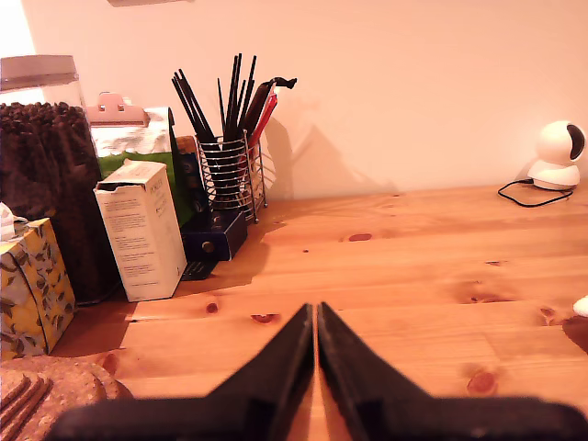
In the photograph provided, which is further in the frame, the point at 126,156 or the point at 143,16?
the point at 143,16

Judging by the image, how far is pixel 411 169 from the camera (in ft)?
2.832

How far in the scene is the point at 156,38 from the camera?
2.519ft

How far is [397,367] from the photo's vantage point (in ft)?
1.194

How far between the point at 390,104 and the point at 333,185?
195 millimetres

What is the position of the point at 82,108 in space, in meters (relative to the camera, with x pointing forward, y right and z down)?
(0.504, -0.268, -0.145)

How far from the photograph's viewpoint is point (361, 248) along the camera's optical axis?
1.976 ft

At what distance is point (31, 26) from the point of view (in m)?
0.756

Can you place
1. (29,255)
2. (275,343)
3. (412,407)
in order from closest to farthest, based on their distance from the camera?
(412,407)
(275,343)
(29,255)

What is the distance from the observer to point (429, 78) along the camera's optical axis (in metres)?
0.794

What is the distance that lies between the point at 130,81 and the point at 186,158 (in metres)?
0.272

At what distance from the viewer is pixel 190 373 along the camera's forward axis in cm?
38.6

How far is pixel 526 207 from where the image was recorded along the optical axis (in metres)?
0.672

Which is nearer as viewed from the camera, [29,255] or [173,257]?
[29,255]

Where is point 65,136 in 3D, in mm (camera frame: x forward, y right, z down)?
(474, -271, -105)

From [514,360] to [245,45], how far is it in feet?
2.235

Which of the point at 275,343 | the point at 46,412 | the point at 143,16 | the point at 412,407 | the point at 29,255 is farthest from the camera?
the point at 143,16

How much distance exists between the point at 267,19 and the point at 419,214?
445mm

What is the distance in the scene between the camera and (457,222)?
25.39 inches

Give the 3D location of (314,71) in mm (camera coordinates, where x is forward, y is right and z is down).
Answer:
(793, 19, -301)

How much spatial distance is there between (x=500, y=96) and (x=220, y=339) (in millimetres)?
697

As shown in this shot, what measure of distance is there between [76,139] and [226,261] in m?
0.248

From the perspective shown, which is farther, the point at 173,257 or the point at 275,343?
the point at 173,257
